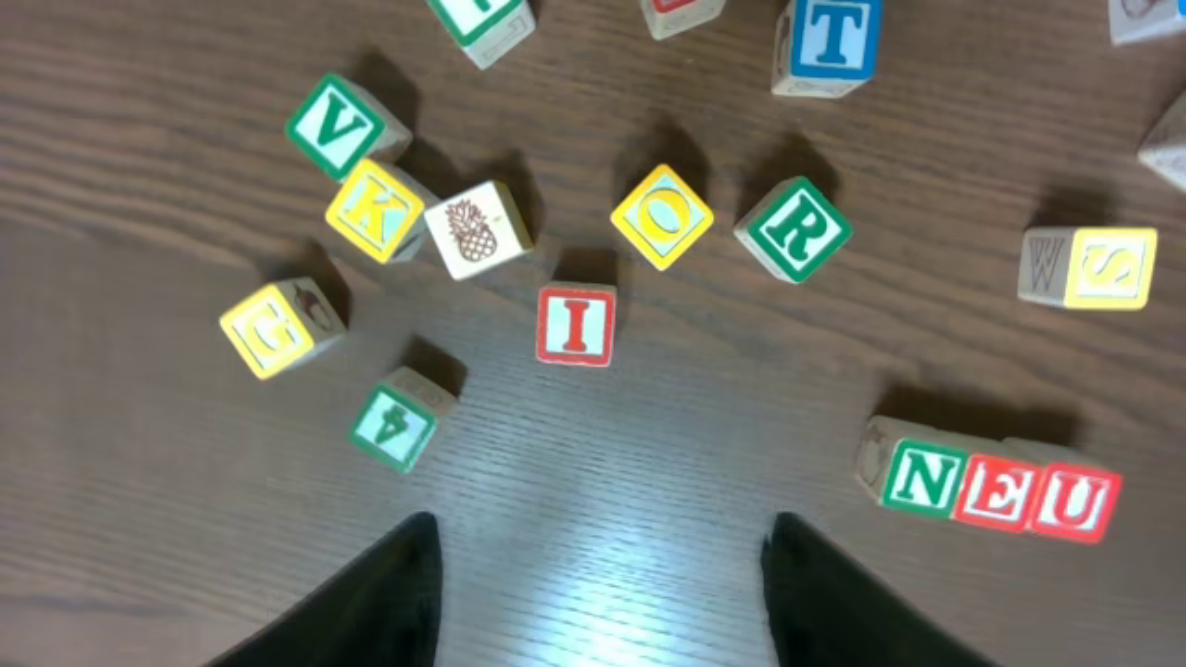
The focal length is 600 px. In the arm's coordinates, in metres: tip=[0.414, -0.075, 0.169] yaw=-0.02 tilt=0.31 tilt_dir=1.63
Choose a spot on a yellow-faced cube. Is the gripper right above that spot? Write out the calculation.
Yellow-faced cube: pixel (660, 215)
Spot straight below the gripper: (604, 367)
Gap right in the picture: about 0.021 m
Gap up in the picture: about 0.059 m
Picture right, in the arm's axes = (cos(yaw), sin(yaw)) = (cos(-0.02), sin(-0.02)) = (1.000, -0.020)
Picture up, in the arm's axes = (-sin(yaw), cos(yaw)) = (0.020, 1.000)
Move = gap right * picture right + gap up * picture up = 0.021 * (1.000, -0.020) + 0.059 * (0.020, 1.000) = (0.022, 0.059) m
Goal = tip + move = (0.414, -0.075) + (0.022, 0.059) = (0.436, -0.016) m
Distance to move = sqrt(0.022^2 + 0.059^2) = 0.063 m
Lined up (within 0.02 m)? 0.063 >= 0.02, so no
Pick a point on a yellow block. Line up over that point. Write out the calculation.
Yellow block: pixel (377, 210)
Spot straight below the gripper: (604, 367)
Gap right in the picture: about -0.089 m
Gap up in the picture: about 0.061 m
Picture right, in the arm's axes = (cos(yaw), sin(yaw)) = (cos(-0.02), sin(-0.02)) = (1.000, -0.020)
Picture up, in the arm's axes = (-sin(yaw), cos(yaw)) = (0.020, 1.000)
Move = gap right * picture right + gap up * picture up = -0.089 * (1.000, -0.020) + 0.061 * (0.020, 1.000) = (-0.088, 0.063) m
Goal = tip + move = (0.414, -0.075) + (-0.088, 0.063) = (0.326, -0.012) m
Distance to move = sqrt((-0.088)^2 + 0.063^2) = 0.108 m
Lined up to begin with (within 0.02 m)? 0.108 >= 0.02, so no
